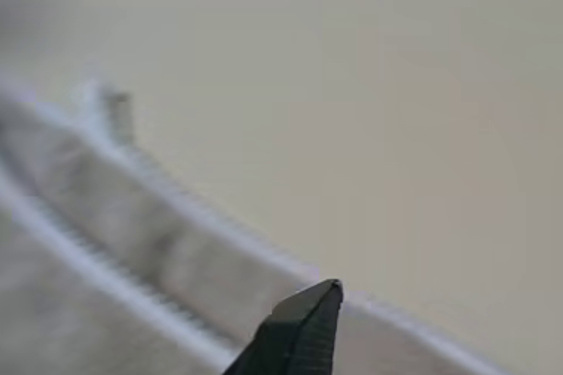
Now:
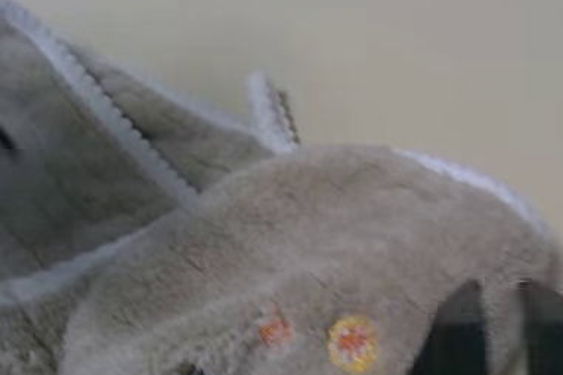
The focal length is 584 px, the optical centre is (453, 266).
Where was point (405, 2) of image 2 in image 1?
[211, 20]
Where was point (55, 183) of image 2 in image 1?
out of view
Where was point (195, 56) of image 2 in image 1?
[27, 60]
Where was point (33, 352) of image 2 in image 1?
out of view
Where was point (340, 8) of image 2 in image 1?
[156, 23]
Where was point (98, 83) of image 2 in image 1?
out of view
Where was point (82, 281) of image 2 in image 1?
out of view
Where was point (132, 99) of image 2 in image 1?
out of view
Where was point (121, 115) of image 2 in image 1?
out of view
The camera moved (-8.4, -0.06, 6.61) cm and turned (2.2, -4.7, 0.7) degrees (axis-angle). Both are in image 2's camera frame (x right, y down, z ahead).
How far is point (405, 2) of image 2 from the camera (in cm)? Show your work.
In image 1: (211, 20)
Lens distortion: small
With the camera's turn undone = (211, 20) rotated by (-2.2, 4.7, -0.7) degrees = (266, 55)
Parallax in x = 266 − 405 = -139 px
Pixels from centre = 266 − 453 = -187 px
Depth = (focal length × move right − pixels from centre × move ahead) ÷ parallax = (584 × (-8.4) − (-187) × 6.61) ÷ (-139) = (-4905.6 − (-1236.07)) ÷ (-139) = -3669.53 ÷ (-139) = 26.4 cm
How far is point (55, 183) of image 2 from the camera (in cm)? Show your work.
In image 1: out of view, so can't triangulate
Depth ≈ 20.0 cm
